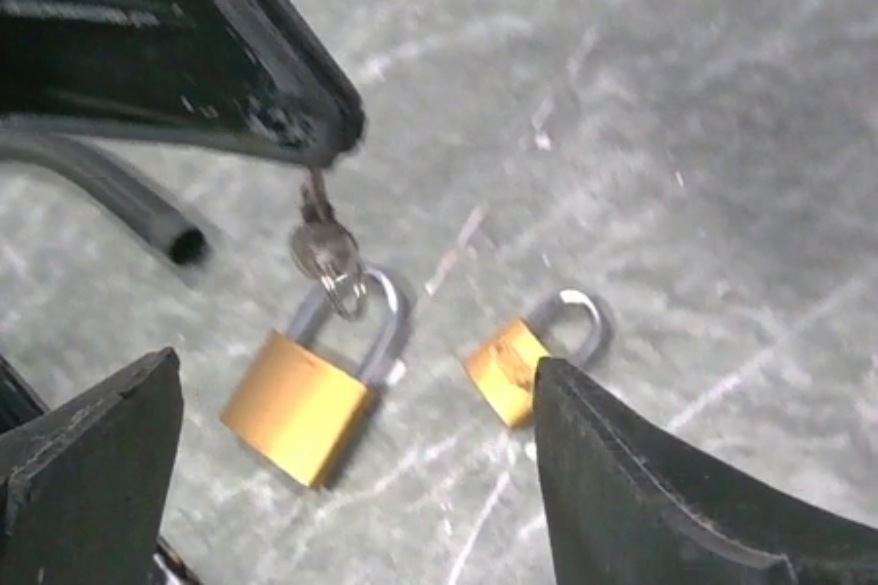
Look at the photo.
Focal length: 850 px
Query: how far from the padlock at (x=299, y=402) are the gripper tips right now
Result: About 238 mm.
